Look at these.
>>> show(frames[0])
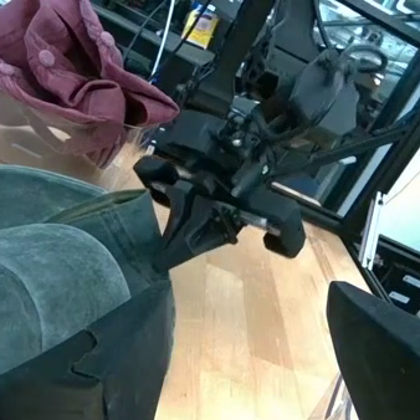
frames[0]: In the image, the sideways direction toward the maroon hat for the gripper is left.
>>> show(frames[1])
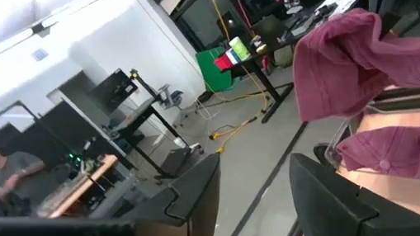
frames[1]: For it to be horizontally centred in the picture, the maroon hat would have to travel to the left.
